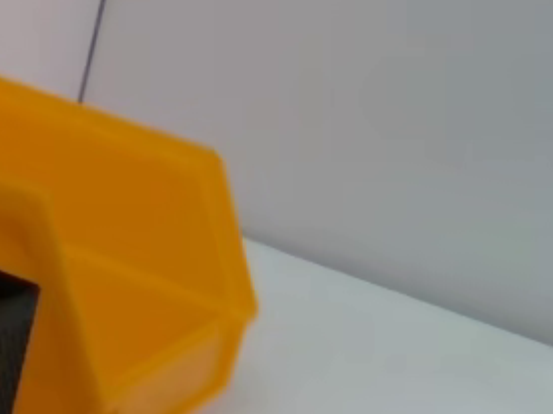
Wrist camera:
Checking pixel (123, 37) against pixel (129, 245), the farther from the camera turns out to be pixel (123, 37).
In camera coordinates, pixel (255, 355) has a depth of 64.6 centimetres.
The distance from the camera to pixel (429, 353) is 71.9 centimetres.
The camera sees pixel (541, 157) at a depth of 80.2 centimetres.
The segment joining pixel (9, 173) and pixel (477, 357) has a length of 32.5 centimetres.
